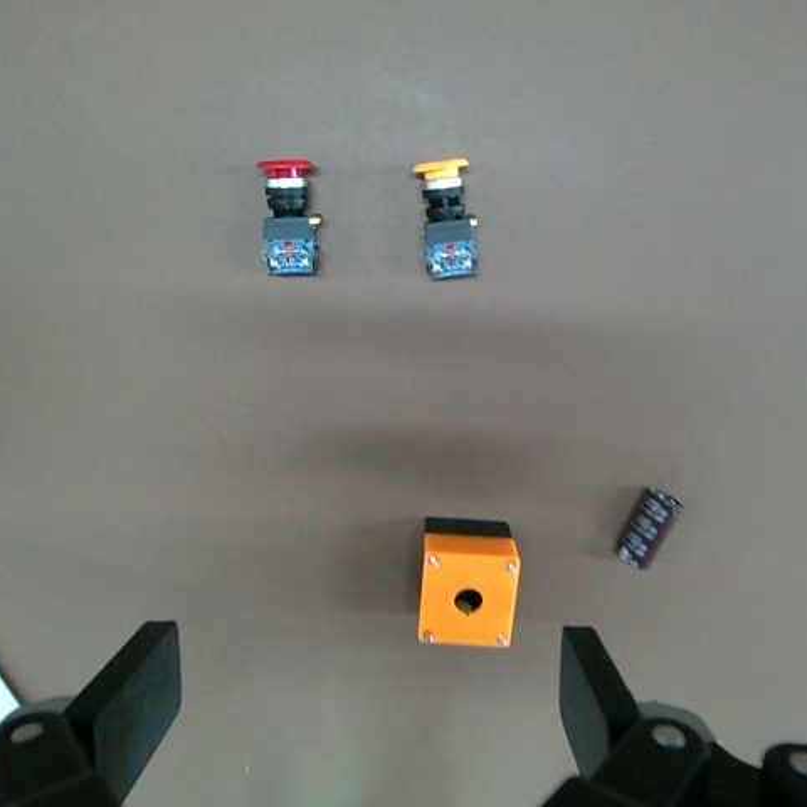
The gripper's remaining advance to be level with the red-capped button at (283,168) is three hundred one millimetres.
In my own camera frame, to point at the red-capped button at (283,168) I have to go up.
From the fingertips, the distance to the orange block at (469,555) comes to three hundred thirty millimetres.
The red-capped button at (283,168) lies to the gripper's left.
